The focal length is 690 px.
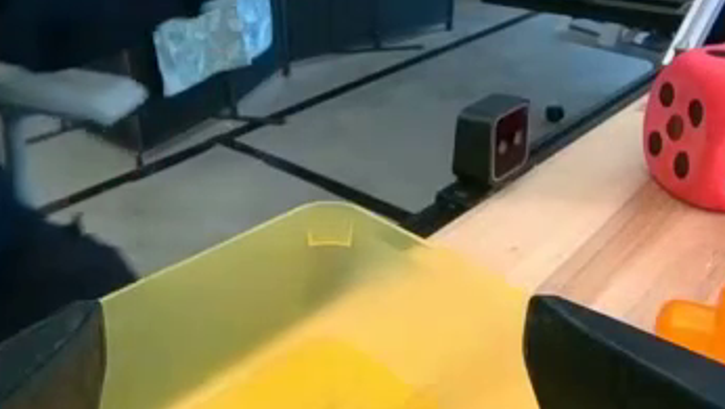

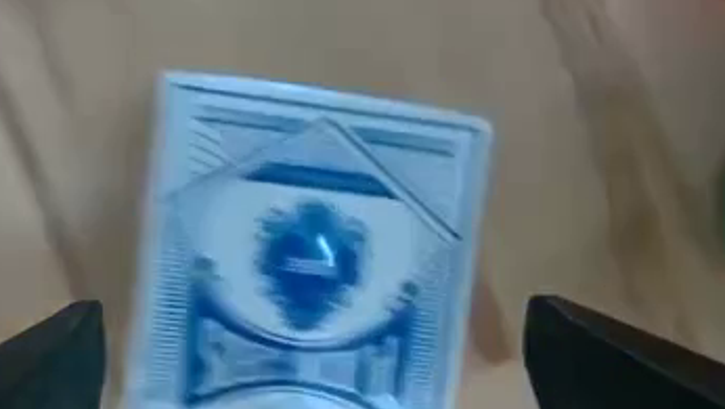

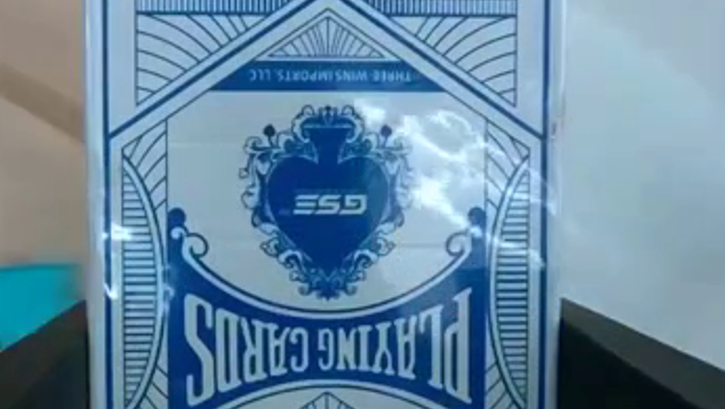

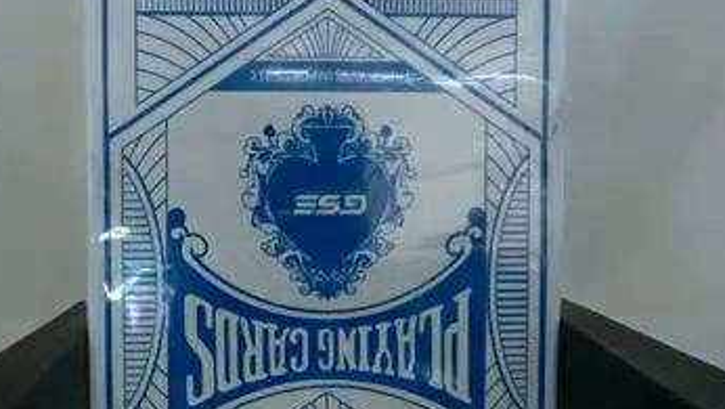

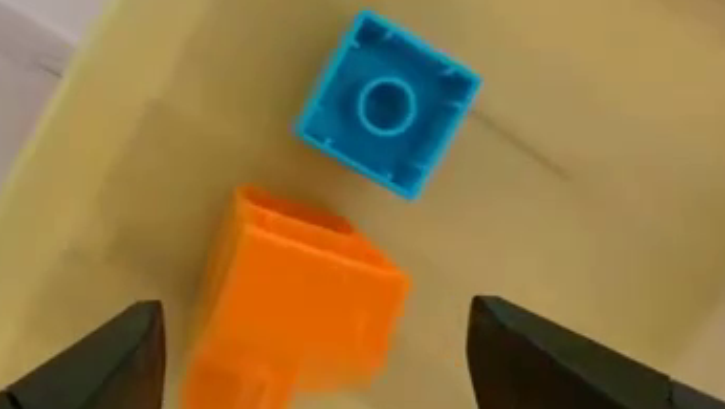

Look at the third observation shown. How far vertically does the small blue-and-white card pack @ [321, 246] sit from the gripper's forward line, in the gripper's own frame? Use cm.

up by 2.0

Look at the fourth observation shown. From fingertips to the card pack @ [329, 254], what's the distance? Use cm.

2.2

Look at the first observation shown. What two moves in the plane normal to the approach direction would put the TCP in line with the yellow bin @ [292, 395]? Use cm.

left by 0.0, down by 11.5

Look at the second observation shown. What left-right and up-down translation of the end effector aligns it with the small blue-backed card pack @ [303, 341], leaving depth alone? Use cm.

left by 0.4, down by 1.1

